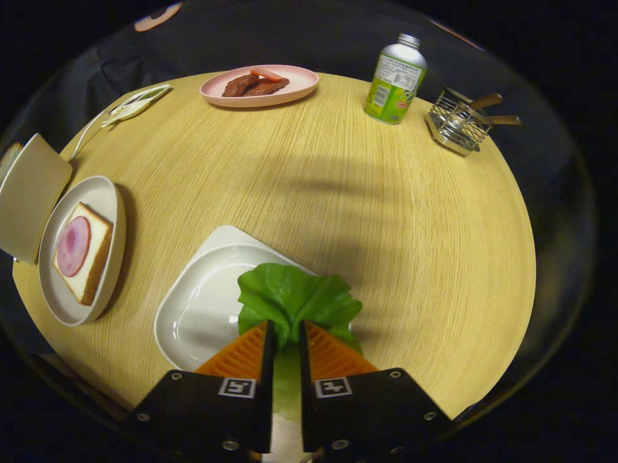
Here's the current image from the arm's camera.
**Let me know the depth of the round plate near column 107, row 199.**
16.2 centimeters.

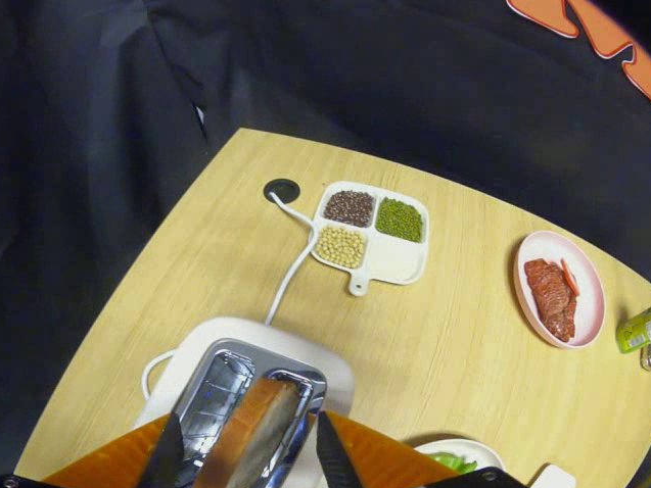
**Let me know the depth of the wooden table near column 466, row 351.**
37.7 centimeters.

